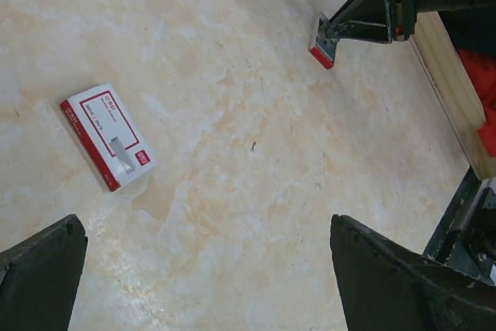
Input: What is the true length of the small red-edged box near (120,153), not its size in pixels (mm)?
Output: I'd guess 67 millimetres.
